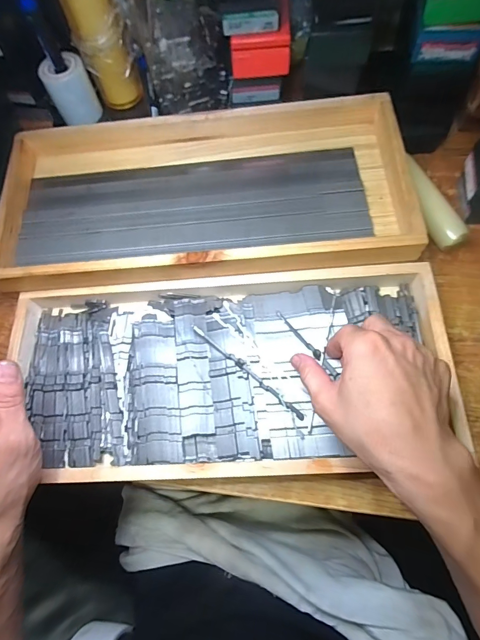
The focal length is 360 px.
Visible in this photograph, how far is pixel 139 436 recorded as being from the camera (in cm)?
33.3

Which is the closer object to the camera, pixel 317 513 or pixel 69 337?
pixel 69 337

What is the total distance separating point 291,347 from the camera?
35.7 centimetres

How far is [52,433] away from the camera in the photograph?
0.350m

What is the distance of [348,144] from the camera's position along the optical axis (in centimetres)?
44.2

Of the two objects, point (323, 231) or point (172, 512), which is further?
point (172, 512)

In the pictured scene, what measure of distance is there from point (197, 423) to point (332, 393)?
5.06 inches

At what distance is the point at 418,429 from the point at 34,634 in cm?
73.1

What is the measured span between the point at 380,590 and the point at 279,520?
0.157 meters

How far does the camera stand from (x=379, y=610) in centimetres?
37.4

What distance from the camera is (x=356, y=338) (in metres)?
0.265

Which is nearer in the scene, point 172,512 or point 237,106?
point 237,106

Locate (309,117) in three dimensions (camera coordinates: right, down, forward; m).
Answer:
(0.081, -0.233, 0.440)

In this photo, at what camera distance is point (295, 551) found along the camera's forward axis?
17.84 inches

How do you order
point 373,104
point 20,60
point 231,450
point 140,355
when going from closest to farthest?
1. point 231,450
2. point 140,355
3. point 373,104
4. point 20,60

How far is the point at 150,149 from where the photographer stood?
0.446 m

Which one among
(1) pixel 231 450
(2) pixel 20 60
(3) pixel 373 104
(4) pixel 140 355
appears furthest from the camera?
(2) pixel 20 60

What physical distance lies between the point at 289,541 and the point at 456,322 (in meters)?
0.350

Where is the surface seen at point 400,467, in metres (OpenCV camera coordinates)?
(0.104, 0.096, 0.231)

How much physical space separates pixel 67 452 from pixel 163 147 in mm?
357

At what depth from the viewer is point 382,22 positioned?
20.08 inches

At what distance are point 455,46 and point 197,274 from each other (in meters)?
0.342

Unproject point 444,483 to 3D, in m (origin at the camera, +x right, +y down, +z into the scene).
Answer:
(0.128, 0.104, 0.224)
